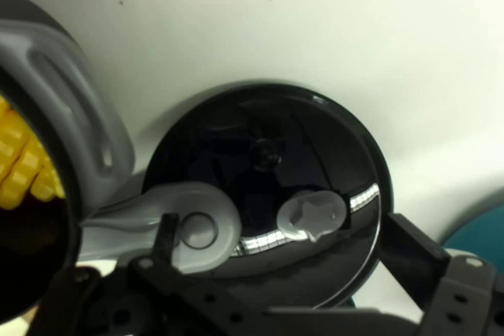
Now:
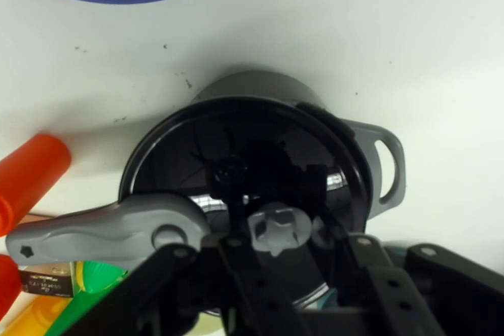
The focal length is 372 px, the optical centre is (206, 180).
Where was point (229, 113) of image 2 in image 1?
moved
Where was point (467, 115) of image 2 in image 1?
[296, 21]
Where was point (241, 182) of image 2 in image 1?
moved
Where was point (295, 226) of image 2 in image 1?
moved
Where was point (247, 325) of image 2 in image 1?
on the gripper
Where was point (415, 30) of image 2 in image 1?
out of view
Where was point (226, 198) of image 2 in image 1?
moved
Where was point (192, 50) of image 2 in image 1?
out of view
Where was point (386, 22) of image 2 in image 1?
out of view
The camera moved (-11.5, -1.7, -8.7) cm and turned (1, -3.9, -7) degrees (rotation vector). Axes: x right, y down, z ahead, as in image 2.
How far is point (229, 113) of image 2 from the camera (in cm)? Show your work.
Match in image 1: it moved, so can't triangulate
Depth by eye ≈ 17.7 cm
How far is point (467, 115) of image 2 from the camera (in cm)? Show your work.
Match in image 1: (296, 21)
Lens distortion: small
Corrected for the turn = (296, 21) rotated by (-1, 3.9, 7) degrees = (341, 39)
Shift in x = 341 − 467 = -126 px
Pixels from centre = 341 − 206 = 135 px
Depth = (focal length × move right − pixels from centre × move ahead) ÷ shift = (372 × (-11.5) − 135 × (-8.7)) ÷ (-126) = (-4278 − (-1174.5)) ÷ (-126) = -3103.5 ÷ (-126) = 24.6 cm
